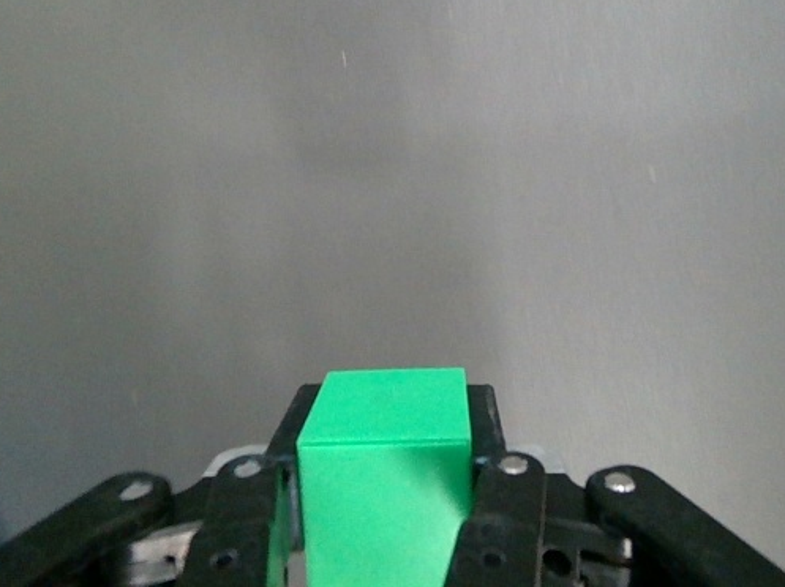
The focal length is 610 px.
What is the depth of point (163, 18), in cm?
25.0
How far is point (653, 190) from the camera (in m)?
0.25
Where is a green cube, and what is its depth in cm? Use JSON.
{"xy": [384, 444], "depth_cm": 11.9}
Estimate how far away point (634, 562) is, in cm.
10.1
